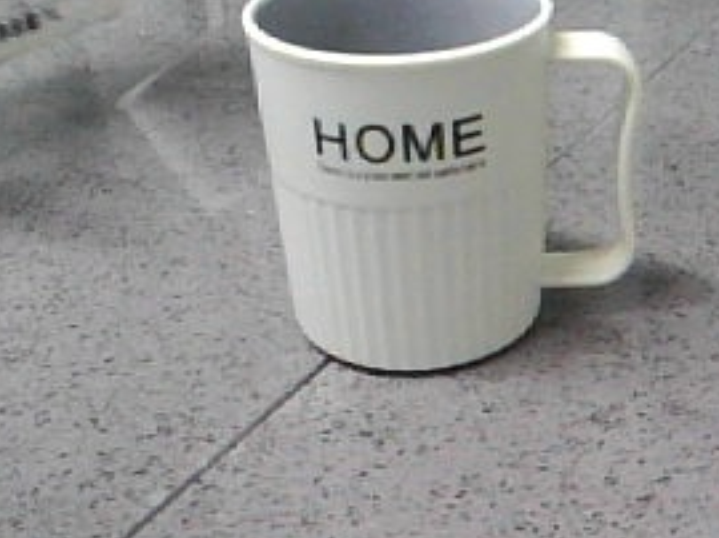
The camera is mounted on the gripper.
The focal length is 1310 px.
Give the pixel coordinates of the cup. Not visible? Then just say 'N/A'.

[414, 169]

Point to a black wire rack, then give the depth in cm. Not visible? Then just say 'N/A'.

N/A

